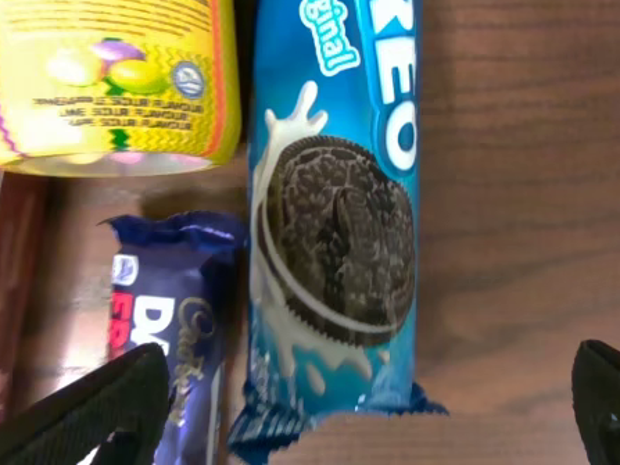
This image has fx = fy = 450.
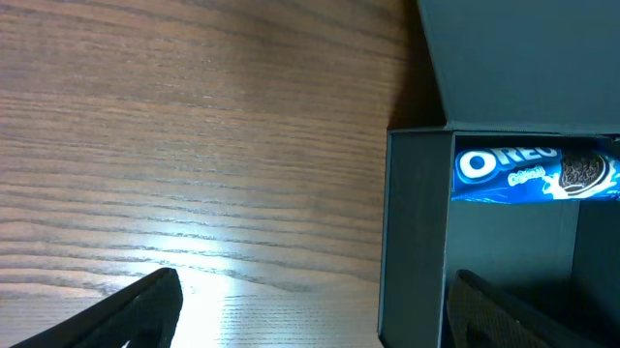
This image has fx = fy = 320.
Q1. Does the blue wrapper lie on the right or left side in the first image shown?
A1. Left

